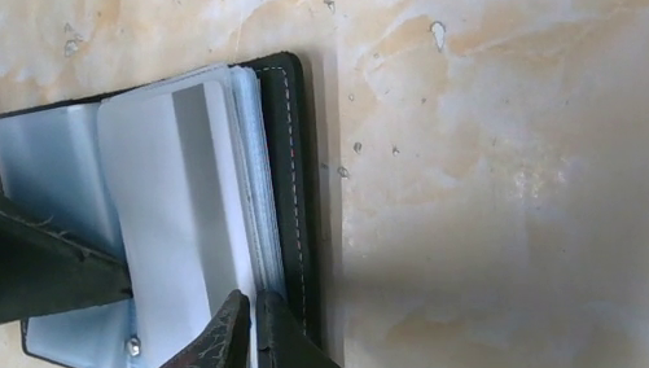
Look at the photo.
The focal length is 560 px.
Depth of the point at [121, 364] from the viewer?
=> approximately 19 cm
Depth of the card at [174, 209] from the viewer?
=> approximately 16 cm
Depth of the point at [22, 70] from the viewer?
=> approximately 22 cm
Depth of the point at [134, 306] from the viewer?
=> approximately 18 cm
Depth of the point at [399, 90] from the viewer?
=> approximately 14 cm
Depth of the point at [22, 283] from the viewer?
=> approximately 19 cm
